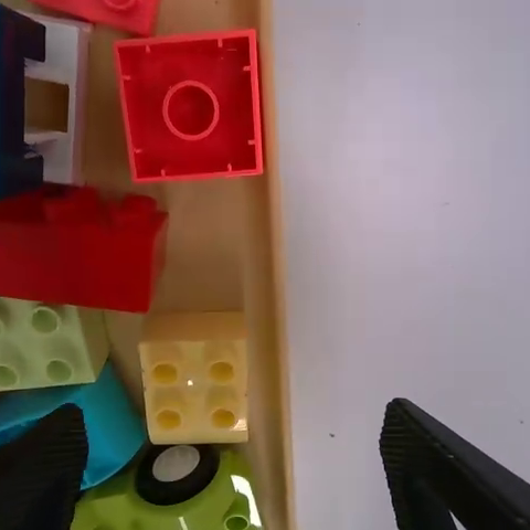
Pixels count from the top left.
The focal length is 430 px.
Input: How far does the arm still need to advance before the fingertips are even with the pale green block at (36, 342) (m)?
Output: Roughly 0.032m
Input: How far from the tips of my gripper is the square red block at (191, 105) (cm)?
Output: Roughly 7.4cm
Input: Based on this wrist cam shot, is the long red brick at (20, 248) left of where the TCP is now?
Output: Yes
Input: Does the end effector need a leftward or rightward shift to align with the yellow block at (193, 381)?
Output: Left
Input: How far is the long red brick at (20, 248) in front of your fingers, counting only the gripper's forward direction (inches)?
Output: Roughly 1.0in
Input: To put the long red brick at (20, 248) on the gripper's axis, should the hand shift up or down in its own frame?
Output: Up
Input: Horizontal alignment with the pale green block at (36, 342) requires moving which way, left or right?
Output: Left
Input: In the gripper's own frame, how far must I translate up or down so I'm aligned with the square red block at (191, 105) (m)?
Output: Up 0.063m
